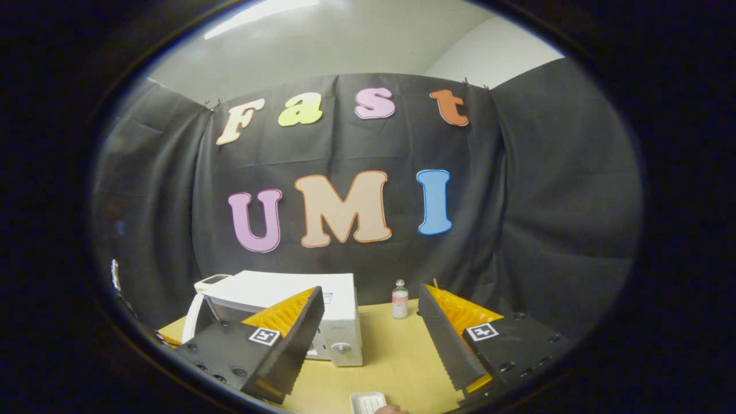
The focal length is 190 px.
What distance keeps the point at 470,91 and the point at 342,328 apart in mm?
1416

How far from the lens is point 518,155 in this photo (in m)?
0.69

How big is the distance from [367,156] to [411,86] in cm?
56.8

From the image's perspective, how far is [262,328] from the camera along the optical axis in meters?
0.07

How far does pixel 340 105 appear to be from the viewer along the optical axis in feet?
2.47

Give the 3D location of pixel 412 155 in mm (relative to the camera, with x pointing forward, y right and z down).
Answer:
(774, 195, -282)

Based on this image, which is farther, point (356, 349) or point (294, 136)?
point (294, 136)

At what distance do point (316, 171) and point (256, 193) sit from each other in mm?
302

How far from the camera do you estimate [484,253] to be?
2.657ft

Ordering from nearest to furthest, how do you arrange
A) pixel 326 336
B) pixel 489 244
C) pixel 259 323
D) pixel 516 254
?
1. pixel 259 323
2. pixel 326 336
3. pixel 516 254
4. pixel 489 244

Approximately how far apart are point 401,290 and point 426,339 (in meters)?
0.25

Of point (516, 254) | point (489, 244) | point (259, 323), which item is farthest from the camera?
point (489, 244)

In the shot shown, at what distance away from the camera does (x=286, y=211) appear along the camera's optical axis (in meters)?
0.73

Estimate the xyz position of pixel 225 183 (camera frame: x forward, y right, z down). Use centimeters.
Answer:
(69.8, -71.6, -15.8)

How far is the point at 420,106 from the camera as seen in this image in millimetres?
777

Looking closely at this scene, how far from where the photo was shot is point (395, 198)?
0.77 metres

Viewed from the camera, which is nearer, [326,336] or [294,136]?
[326,336]

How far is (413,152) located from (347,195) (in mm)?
370

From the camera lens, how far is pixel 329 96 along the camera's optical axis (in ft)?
2.44

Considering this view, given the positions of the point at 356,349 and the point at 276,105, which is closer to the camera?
the point at 356,349

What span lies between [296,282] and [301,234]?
0.927 ft

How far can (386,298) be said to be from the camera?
76.9 centimetres

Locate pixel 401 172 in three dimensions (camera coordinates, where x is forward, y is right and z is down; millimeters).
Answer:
(771, 138, -190)
